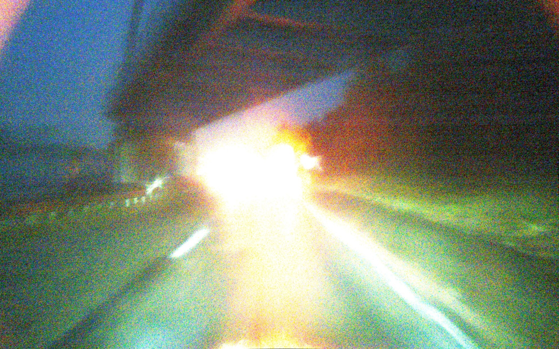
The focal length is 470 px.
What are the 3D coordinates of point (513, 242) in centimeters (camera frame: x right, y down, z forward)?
(445, 131, 913)

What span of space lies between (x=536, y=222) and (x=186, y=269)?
7.68 metres

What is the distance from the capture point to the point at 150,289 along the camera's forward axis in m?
6.16

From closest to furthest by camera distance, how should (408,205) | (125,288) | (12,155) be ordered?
(125,288)
(408,205)
(12,155)

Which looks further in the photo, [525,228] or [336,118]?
[336,118]

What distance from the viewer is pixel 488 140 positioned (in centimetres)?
2278

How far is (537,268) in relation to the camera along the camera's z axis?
252 inches

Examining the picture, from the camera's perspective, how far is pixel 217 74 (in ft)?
78.8

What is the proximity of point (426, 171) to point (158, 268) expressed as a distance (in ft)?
69.7

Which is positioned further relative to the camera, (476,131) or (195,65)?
(476,131)

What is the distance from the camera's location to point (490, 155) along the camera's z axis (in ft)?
68.2

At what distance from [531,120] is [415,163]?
853cm

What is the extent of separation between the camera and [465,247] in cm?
838

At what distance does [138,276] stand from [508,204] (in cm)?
1042

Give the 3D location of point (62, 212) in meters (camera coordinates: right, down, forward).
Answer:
(-7.47, 1.31, 15.86)

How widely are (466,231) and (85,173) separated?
71.9 m

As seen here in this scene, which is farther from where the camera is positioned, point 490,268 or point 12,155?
point 12,155

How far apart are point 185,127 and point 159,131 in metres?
2.76

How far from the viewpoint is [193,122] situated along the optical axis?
40.8 m

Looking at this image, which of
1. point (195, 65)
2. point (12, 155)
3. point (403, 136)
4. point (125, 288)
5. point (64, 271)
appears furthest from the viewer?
point (12, 155)

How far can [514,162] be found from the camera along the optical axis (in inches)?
688

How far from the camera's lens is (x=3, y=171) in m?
49.0

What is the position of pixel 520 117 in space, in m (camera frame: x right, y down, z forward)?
(10.39, -2.27, 20.70)
